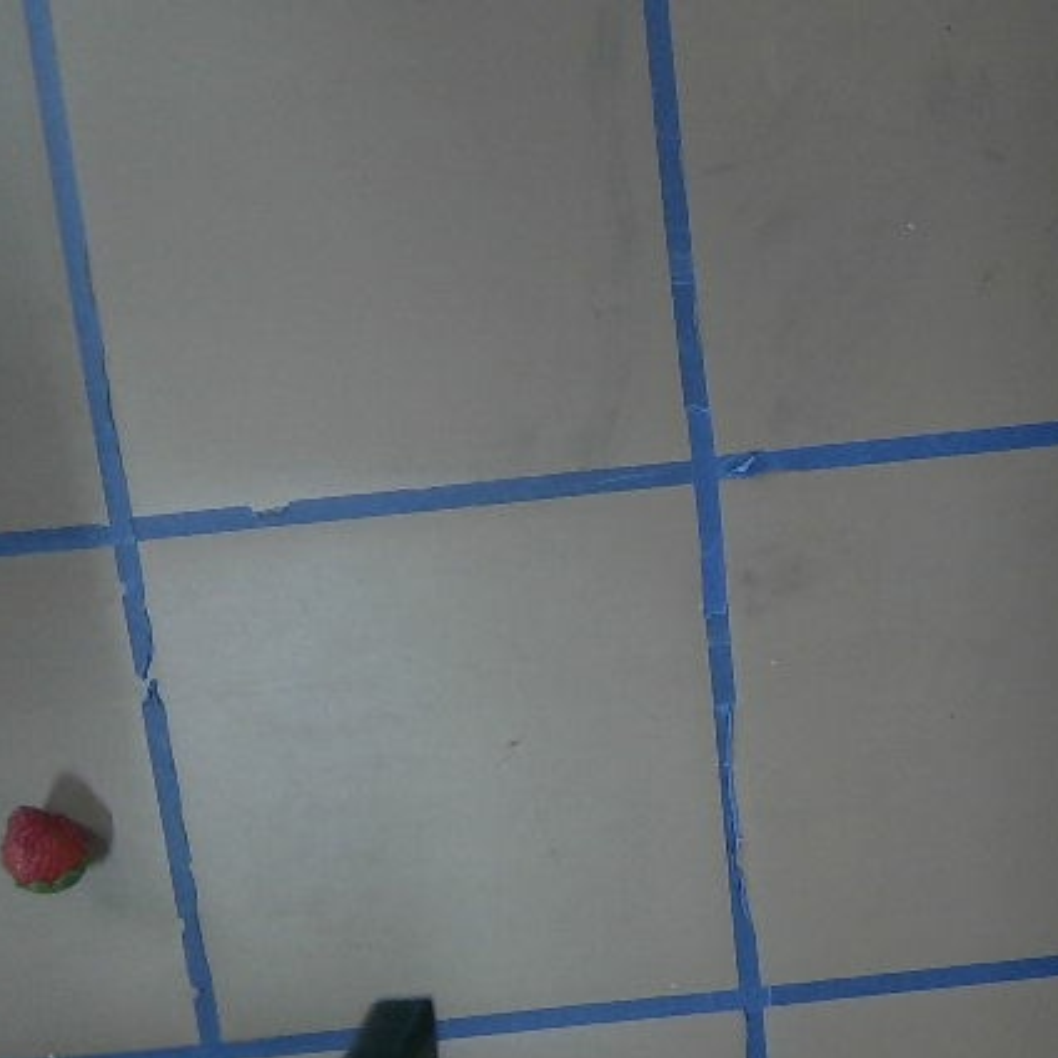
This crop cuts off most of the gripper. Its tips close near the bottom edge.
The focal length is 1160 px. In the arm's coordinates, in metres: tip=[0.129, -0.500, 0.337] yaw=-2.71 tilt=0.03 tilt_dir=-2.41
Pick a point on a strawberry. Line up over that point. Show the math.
Strawberry: pixel (46, 854)
Going straight down, the gripper lands at: (711, 661)
Gap right in the picture ≈ -0.276 m
Gap up in the picture ≈ -0.070 m
Picture right, in the arm's axes = (cos(yaw), sin(yaw)) = (cos(-2.71), sin(-2.71)) = (-0.908, -0.418)
Picture up, in the arm's axes = (-sin(yaw), cos(yaw)) = (0.418, -0.908)
Move = gap right * picture right + gap up * picture up = -0.276 * (-0.908, -0.418) + (-0.070) * (0.418, -0.908) = (0.221, 0.179) m
New position = tip + move = (0.129, -0.500) + (0.221, 0.179) = (0.350, -0.321) m
Distance to move = sqrt(0.221^2 + 0.179^2) = 0.284 m
Lined up to begin with (within 0.02 m)? 0.284 >= 0.02, so no
